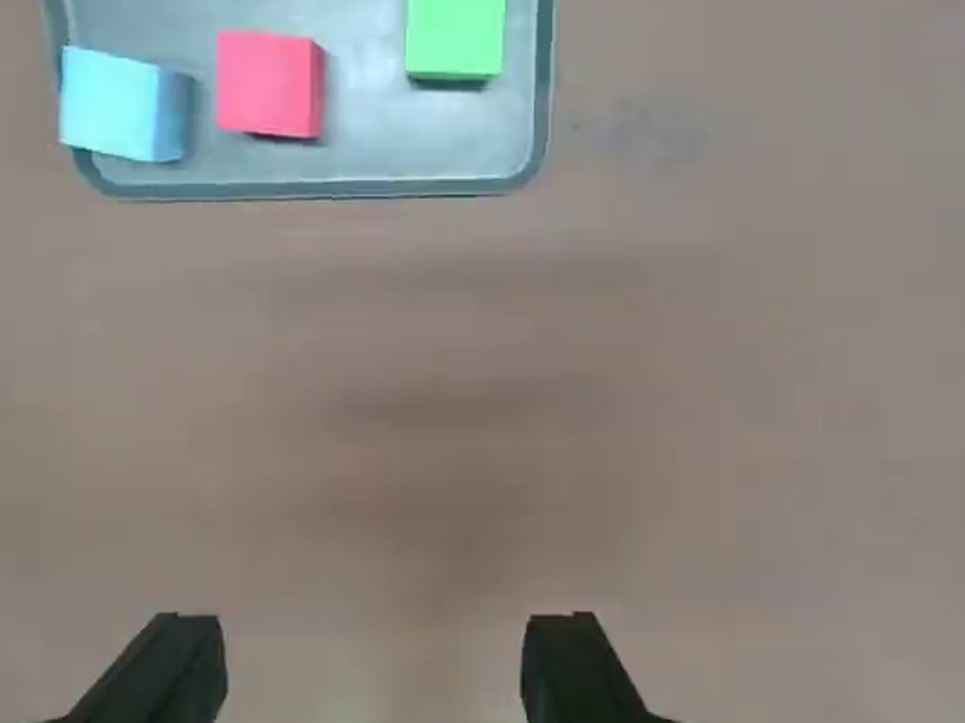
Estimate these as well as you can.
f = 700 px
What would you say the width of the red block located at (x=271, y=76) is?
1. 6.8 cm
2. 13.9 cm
1. 6.8 cm
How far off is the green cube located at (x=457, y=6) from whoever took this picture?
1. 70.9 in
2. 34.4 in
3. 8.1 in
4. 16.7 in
4. 16.7 in
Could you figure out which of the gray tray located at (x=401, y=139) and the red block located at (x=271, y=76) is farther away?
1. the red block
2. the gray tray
2. the gray tray
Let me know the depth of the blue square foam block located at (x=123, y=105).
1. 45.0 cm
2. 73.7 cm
1. 45.0 cm
